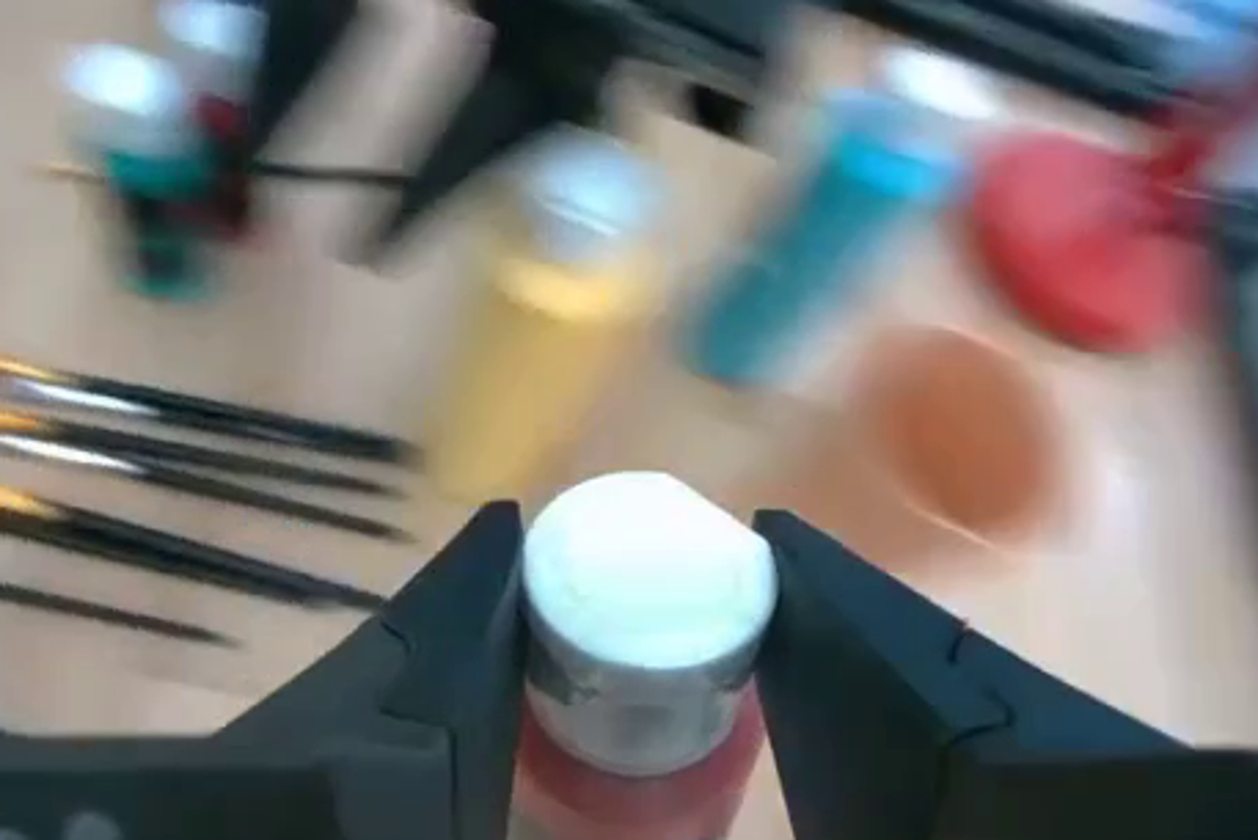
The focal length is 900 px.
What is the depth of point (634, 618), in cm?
8.8
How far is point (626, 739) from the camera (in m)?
0.092
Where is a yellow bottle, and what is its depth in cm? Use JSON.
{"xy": [568, 271], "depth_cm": 24.3}
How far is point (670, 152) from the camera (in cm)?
47.8
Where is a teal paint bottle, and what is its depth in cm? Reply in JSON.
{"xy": [141, 144], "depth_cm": 28.9}
